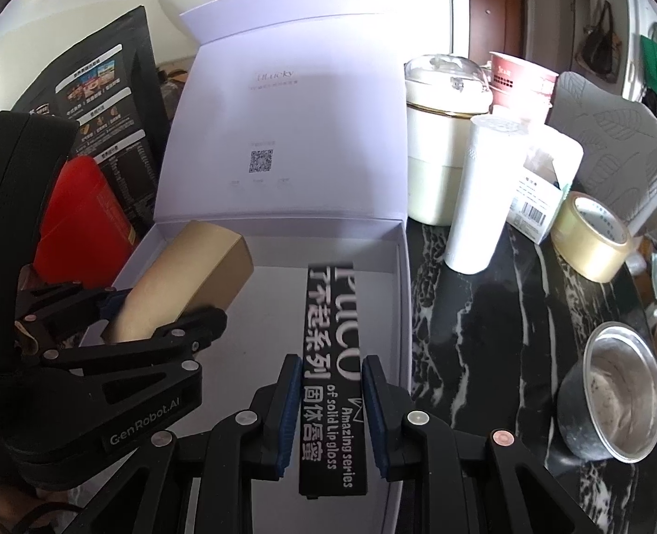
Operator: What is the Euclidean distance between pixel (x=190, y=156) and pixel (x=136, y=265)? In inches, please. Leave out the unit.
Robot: 4
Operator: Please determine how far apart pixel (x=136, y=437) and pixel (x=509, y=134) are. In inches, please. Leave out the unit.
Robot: 9
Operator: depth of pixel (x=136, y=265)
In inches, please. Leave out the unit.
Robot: 8
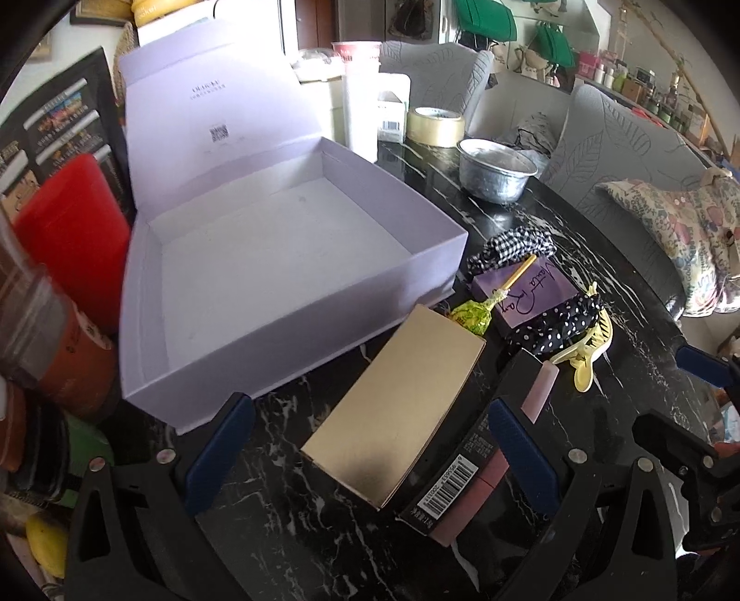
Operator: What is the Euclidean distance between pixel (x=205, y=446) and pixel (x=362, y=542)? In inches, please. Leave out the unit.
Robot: 4
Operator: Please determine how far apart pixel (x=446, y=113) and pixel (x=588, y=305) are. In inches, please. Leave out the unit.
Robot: 17
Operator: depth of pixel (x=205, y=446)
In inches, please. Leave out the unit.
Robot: 3
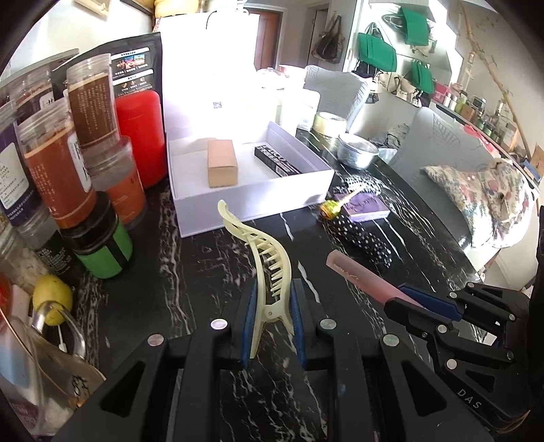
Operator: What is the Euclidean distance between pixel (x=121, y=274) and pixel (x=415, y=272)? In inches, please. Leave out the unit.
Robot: 15
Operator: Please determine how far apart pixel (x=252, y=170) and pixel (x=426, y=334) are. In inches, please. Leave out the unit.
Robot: 13
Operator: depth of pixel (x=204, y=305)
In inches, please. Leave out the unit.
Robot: 8
